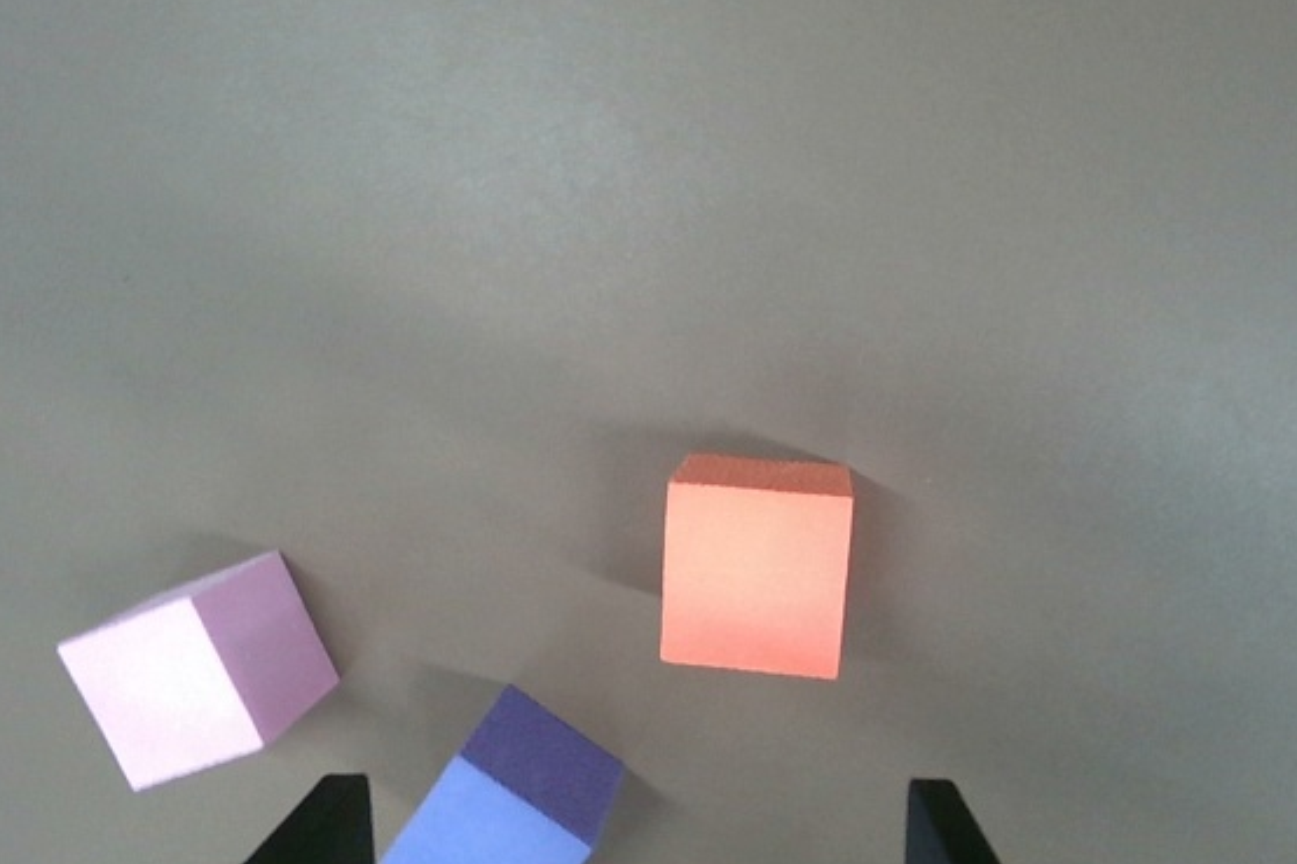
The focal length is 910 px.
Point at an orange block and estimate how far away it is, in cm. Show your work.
Pixel: (759, 525)
Opposite edges: (665, 557), (847, 572)
Apparent span = √((847 − 665)² + (572 − 557)²) = 183 px
Real span ≈ 5.9 cm
Distance = focal length × real span / apparent span = 910 × 5.9 / 183 = 29.3 cm
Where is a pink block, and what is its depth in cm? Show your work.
Pixel: (207, 670)
Opposite edges: (164, 592), (245, 756)
Apparent span = √((245 − 164)² + (756 − 592)²) = 183 px
Real span ≈ 6.6 cm
Distance = focal length × real span / apparent span = 910 × 6.6 / 183 = 32.8 cm
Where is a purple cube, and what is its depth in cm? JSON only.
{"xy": [509, 823], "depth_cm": 32.5}
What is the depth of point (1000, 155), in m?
0.316
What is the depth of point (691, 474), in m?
0.311
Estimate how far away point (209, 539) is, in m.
0.378
